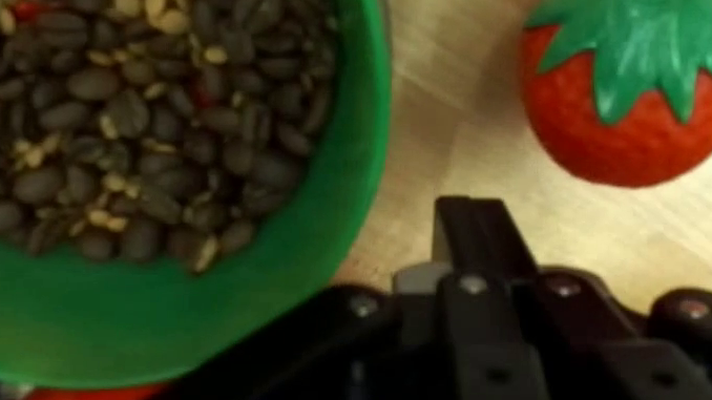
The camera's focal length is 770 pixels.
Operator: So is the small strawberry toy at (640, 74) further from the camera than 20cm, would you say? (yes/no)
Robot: no
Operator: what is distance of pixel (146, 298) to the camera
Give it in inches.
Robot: approximately 6.4in
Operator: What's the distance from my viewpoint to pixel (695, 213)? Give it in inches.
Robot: approximately 7.6in
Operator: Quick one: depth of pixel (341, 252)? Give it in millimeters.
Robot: approximately 132mm
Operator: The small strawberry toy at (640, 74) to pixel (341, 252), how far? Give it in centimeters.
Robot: approximately 5.9cm
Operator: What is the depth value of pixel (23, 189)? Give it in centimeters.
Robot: approximately 16.2cm
